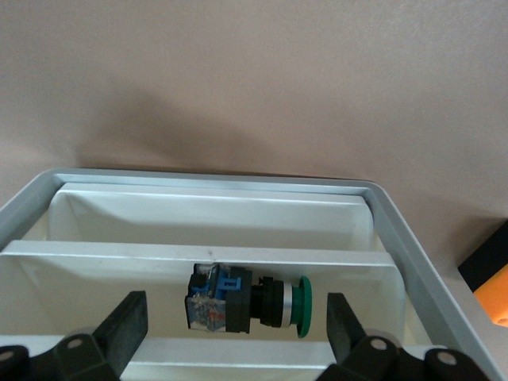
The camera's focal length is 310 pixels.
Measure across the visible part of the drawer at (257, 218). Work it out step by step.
Real size ≈ 25.4 cm
Endpoints: (48, 211), (372, 222)
Apparent size = sqrt((372 - 48)^2 + (222 - 211)^2) = 324 px
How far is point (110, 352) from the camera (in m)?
0.116
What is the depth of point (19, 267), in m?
0.192
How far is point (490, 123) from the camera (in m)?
0.234
